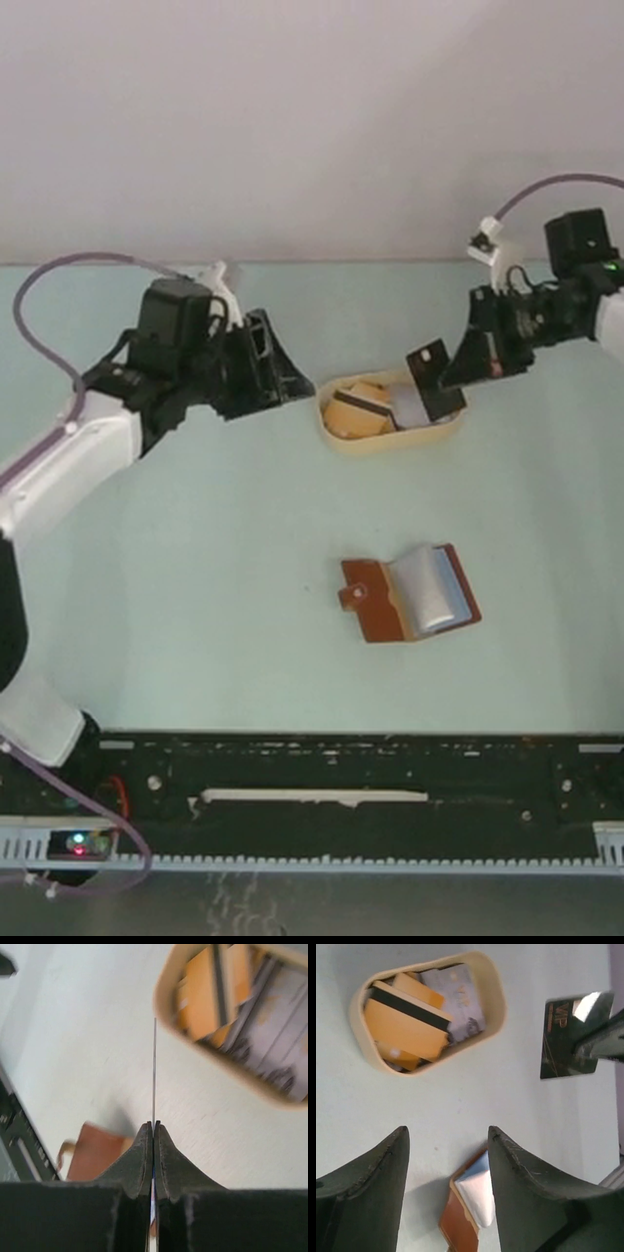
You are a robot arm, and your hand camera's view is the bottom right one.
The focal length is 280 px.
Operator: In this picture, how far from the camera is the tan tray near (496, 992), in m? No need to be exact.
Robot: around 0.36 m
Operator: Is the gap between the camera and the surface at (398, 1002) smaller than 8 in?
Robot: nope
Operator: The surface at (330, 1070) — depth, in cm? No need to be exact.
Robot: around 26 cm
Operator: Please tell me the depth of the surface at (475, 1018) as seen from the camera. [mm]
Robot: around 361 mm
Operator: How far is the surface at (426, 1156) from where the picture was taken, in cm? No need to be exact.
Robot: around 34 cm
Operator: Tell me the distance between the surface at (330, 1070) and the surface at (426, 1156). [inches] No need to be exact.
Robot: around 6 in
